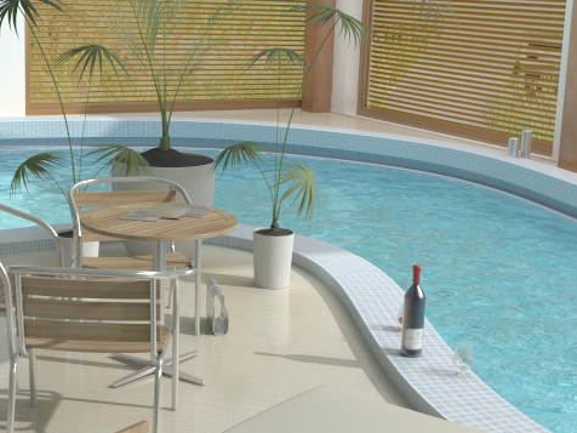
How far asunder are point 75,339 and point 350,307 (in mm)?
2159

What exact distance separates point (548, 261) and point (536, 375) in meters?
2.65

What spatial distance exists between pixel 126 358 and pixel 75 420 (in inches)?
27.2

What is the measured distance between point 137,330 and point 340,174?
7.89m

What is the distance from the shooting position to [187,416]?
14.7 ft

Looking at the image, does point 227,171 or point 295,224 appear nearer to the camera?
point 295,224

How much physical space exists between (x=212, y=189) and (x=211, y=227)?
7.09 ft

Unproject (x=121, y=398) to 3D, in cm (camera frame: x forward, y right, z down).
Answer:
(464, -71, 78)

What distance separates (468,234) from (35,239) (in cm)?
384

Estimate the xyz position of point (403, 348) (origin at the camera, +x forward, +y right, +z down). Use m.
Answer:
(5.07, 0.54, 0.62)

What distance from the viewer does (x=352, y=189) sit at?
1095 cm

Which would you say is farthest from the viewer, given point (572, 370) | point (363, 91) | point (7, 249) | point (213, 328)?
point (363, 91)

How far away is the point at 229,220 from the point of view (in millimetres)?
4852

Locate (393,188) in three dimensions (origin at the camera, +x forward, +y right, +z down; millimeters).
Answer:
(11107, 1088, -289)

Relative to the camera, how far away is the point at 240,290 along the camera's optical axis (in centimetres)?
632

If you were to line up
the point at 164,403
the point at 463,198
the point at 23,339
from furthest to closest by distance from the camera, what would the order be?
1. the point at 463,198
2. the point at 164,403
3. the point at 23,339

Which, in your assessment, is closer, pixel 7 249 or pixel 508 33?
pixel 7 249

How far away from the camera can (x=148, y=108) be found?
1427cm

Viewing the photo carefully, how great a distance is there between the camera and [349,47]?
14.8 meters

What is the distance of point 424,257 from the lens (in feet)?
27.3

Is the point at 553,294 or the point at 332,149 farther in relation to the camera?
the point at 332,149

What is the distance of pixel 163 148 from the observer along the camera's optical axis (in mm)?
6804

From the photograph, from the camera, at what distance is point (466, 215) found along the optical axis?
392 inches
